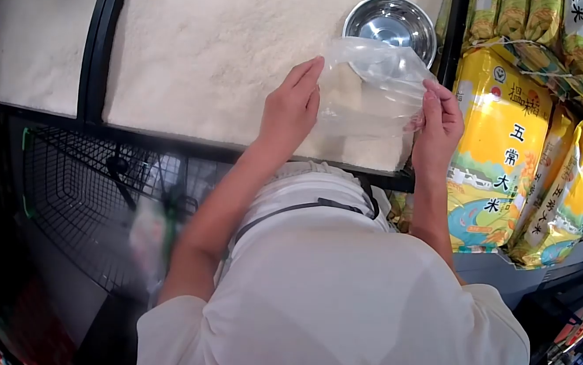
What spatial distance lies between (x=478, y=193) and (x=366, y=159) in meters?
0.27

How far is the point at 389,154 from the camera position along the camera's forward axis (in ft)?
2.06

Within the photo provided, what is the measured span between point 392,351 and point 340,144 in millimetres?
484

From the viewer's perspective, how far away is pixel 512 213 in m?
0.50

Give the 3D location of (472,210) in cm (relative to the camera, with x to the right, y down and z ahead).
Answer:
(38.8, 6.9, 49.2)

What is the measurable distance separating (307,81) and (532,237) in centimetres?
69.8

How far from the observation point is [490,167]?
457mm

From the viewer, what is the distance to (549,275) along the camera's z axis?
6.560 feet

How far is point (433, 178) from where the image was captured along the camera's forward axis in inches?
13.15

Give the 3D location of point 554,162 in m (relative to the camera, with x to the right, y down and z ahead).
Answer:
(0.678, -0.037, 0.455)

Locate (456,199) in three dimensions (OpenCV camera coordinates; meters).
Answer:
(0.337, 0.041, 0.483)

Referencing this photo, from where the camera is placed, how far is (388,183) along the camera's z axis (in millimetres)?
559

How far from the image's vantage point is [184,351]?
0.17 meters

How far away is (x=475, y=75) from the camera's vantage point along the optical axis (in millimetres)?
425

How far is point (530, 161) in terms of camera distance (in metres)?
0.46
